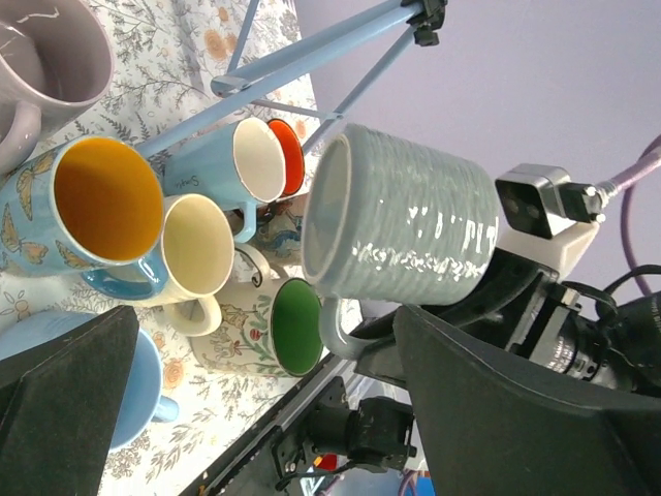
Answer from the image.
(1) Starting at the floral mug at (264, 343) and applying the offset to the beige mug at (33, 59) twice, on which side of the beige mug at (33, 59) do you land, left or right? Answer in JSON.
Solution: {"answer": "left"}
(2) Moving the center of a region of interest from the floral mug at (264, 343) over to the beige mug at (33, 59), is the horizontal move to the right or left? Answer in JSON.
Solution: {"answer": "left"}
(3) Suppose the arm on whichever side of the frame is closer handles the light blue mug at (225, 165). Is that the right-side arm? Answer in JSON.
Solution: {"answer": "no"}
